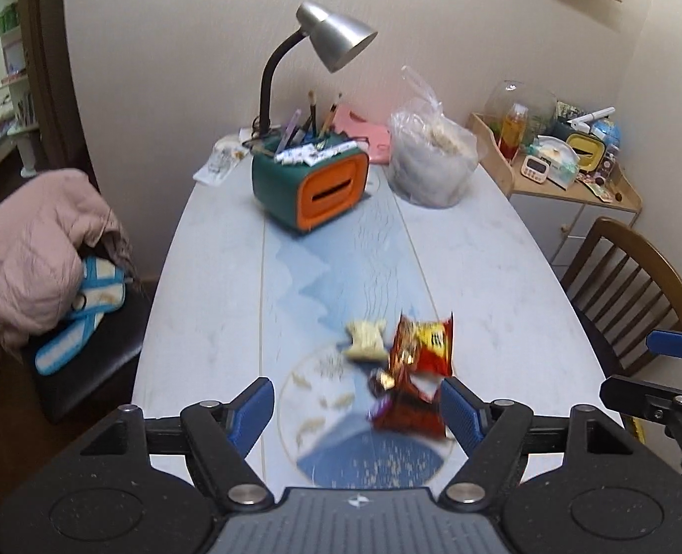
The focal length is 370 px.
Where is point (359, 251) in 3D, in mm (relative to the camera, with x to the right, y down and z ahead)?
(35, -49, 711)

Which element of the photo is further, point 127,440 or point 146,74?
point 146,74

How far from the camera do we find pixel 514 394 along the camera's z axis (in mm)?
519

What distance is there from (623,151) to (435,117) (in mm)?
890

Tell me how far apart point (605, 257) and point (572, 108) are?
1.791 ft

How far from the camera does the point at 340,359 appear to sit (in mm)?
545

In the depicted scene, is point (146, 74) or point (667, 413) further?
point (146, 74)

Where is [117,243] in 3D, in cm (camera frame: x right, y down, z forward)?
(-71.2, -11.3, 103.3)

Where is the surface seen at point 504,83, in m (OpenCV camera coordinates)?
(0.484, -0.593, 0.937)

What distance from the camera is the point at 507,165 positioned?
35.62 inches

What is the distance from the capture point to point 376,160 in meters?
0.949

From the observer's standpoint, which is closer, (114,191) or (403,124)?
(403,124)

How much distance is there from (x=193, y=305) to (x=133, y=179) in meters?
0.811

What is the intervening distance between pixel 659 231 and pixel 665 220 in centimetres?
4.6

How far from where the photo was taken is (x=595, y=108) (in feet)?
3.398

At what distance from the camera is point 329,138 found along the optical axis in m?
0.708

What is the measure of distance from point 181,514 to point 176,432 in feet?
0.130

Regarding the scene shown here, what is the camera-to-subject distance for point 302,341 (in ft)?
1.842

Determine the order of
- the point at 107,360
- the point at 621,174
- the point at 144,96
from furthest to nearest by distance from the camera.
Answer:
the point at 621,174 → the point at 144,96 → the point at 107,360

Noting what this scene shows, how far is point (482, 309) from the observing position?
0.638 m

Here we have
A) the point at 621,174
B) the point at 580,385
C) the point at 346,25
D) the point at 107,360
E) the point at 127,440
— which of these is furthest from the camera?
the point at 621,174

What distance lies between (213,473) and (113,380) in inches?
37.49

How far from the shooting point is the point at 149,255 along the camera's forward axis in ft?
4.495
